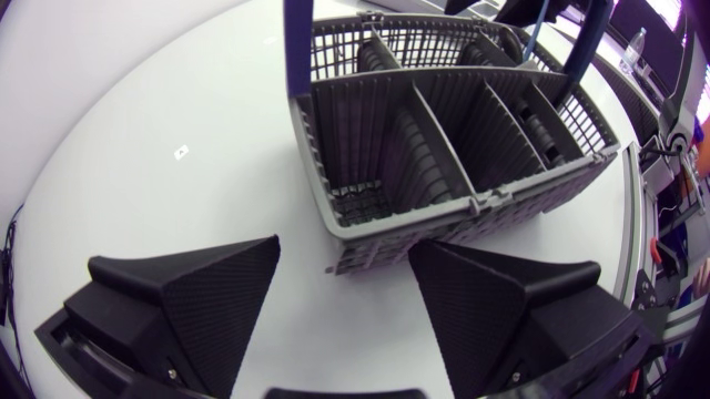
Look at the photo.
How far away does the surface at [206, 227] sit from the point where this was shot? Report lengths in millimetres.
199 millimetres

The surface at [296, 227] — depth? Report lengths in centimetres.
20.0 centimetres

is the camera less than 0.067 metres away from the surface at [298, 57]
No

